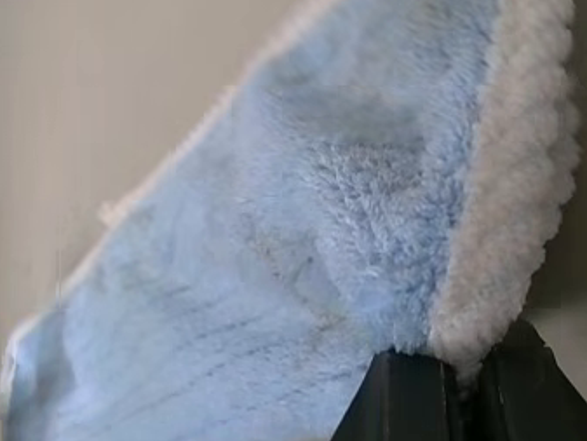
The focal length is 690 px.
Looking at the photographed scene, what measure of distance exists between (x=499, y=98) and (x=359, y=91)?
3.4 cm

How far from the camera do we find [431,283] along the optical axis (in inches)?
3.37

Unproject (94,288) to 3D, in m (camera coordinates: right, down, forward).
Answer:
(-0.076, 0.027, 0.276)

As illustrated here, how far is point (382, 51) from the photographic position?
110 millimetres

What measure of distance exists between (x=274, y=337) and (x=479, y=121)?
63 mm

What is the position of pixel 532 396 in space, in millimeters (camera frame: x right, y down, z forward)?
(24, 18, 67)

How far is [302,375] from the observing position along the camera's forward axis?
0.392 ft

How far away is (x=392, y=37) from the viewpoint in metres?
0.109

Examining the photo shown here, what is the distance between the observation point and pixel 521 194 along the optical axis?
79 millimetres

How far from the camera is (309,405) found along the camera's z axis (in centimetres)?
11.7

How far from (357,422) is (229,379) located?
0.082 metres

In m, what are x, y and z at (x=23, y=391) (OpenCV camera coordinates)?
(-0.139, 0.089, 0.370)

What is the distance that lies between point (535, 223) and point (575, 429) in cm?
2.5

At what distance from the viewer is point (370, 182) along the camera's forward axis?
0.102 m

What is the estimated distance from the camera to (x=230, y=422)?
14.9cm

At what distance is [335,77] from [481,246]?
54mm

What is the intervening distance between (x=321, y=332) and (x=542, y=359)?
0.050 meters

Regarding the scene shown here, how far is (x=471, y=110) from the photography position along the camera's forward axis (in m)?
0.094

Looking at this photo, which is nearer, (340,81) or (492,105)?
(492,105)
